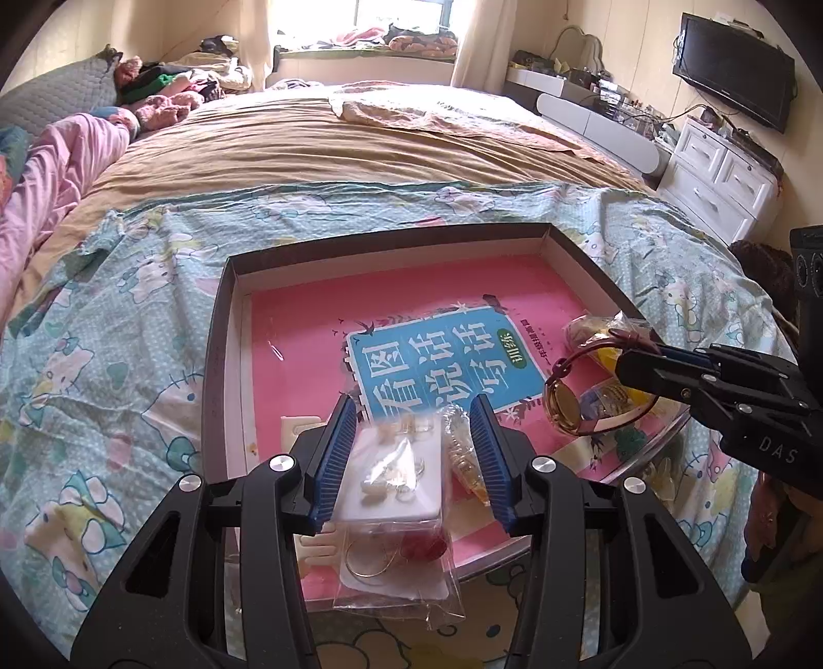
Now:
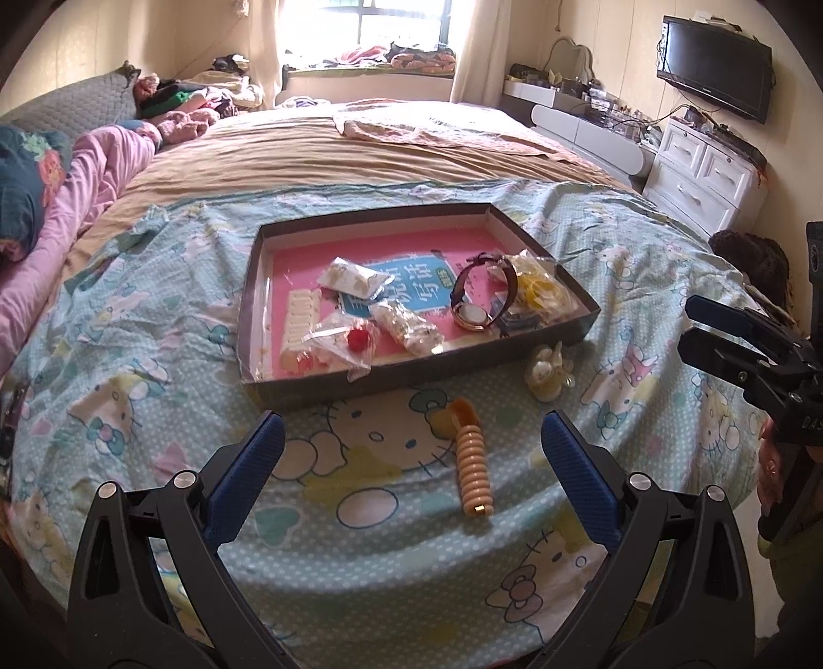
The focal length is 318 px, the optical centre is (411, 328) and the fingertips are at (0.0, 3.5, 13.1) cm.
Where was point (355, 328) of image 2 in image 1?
[417, 525]
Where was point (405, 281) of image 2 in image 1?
[458, 357]
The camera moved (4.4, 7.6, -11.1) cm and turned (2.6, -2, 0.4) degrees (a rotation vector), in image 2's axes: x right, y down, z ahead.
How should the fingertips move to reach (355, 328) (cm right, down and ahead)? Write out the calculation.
In image 1: (417, 525)
Lens distortion: too large to triangulate
Depth by eye ~ 20.3 cm
Right of the camera = (x - centre x) * depth / focal length = (355 - 411) * 20.3 / 318 = -3.6 cm
Down from the camera = (y - centre y) * depth / focal length = (328 - 328) * 20.3 / 318 = 0.0 cm
Offset = (right, down, depth) - fingertips = (-3.6, 0.0, 20.3) - (0.0, 3.5, 13.1) = (-3.6, -3.5, 7.2) cm
Between the fingers? no
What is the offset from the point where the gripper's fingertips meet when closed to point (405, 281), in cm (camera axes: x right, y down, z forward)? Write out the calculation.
In image 1: (458, 357)
Lens distortion: small
With the camera's turn undone = (458, 357) rotated by (-2.6, 2, -0.4) degrees = (470, 371)
Disparity in y = 371 - 281 = 90 px
Pixels from centre = 371 - 328 = 43 px
Depth = (focal length * move down - pixels from centre * move ahead) / disparity = (318 * 7.6 - 43 * (-11.1)) / 90 = (2416.8 - (-477.3)) / 90 = 2894.1 / 90 = 32.2 cm
Right of the camera = (x - centre x) * depth / focal length = (405 - 411) * 32.2 / 318 = -0.6 cm
Down from the camera = (y - centre y) * depth / focal length = (281 - 328) * 32.2 / 318 = -4.8 cm
Offset = (right, down, depth) - fingertips = (-0.6, -4.8, 32.2) - (0.0, 3.5, 13.1) = (-0.6, -8.3, 19.1) cm
Between the fingers? no
